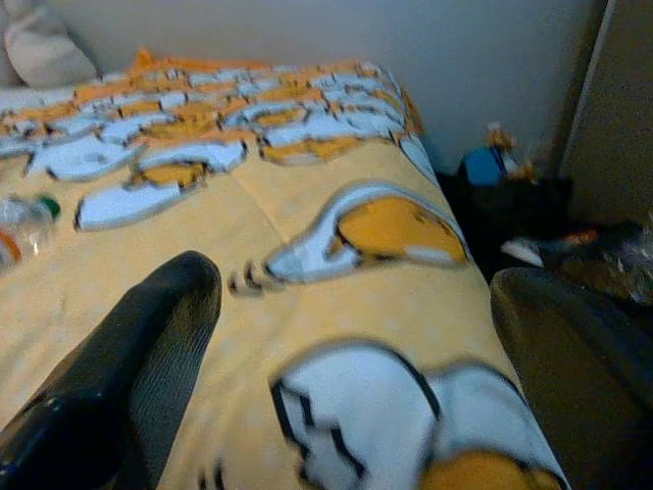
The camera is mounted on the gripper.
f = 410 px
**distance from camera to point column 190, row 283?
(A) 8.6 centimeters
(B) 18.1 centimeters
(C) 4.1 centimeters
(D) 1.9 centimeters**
A

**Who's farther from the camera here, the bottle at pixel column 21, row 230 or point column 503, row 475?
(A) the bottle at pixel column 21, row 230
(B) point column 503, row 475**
A

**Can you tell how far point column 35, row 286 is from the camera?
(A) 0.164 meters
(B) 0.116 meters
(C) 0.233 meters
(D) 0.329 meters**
D

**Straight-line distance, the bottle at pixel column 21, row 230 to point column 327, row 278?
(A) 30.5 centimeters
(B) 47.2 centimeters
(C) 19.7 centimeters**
A

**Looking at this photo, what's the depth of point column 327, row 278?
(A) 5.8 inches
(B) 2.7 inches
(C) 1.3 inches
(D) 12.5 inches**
D

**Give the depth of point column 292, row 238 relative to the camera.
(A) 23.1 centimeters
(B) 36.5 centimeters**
B

